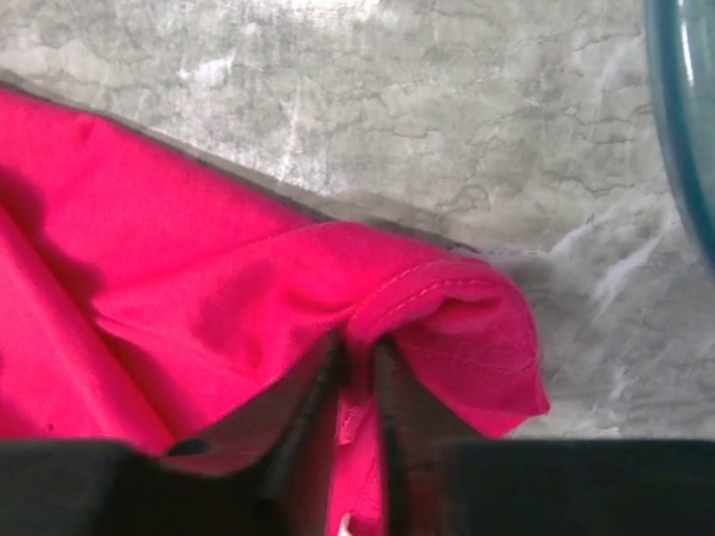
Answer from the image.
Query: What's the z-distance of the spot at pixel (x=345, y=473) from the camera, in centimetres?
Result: 18.3
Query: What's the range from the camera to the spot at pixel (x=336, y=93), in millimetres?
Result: 148
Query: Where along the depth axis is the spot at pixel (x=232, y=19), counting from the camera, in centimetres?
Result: 14.9
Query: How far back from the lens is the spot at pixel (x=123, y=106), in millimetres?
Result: 168
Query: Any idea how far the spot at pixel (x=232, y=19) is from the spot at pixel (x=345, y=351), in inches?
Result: 3.7
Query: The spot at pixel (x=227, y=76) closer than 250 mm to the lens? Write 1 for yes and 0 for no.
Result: 1
